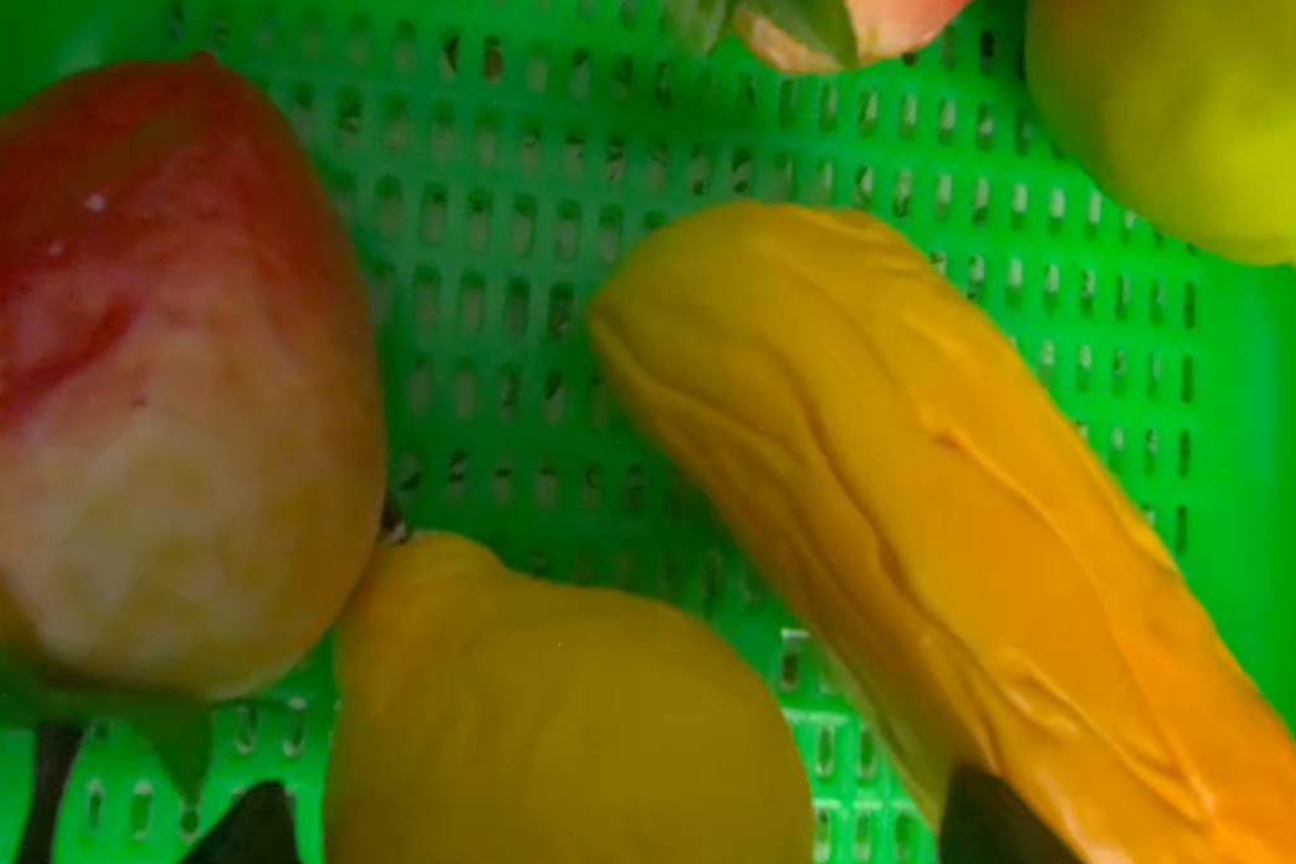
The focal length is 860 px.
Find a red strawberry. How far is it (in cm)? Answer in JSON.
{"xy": [59, 390], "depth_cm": 7.5}
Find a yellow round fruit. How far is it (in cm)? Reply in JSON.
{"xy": [560, 831], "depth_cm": 8.2}
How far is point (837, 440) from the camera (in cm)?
9.2
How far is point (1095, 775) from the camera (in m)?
0.094
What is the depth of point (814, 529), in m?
0.095
